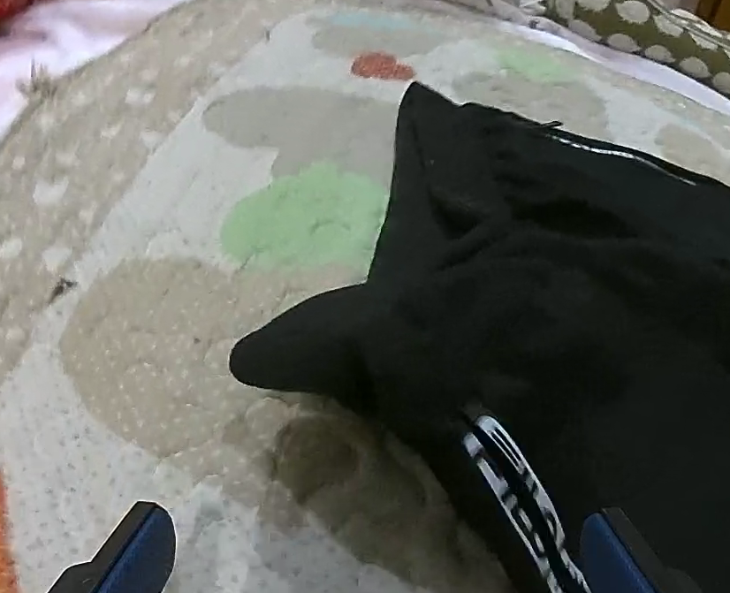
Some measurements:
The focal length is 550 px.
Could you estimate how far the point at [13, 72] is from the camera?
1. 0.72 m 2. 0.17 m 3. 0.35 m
3
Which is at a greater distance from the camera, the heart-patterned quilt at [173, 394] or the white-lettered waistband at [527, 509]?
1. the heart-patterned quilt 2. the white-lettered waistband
1
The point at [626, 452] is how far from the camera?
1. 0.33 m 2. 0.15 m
2
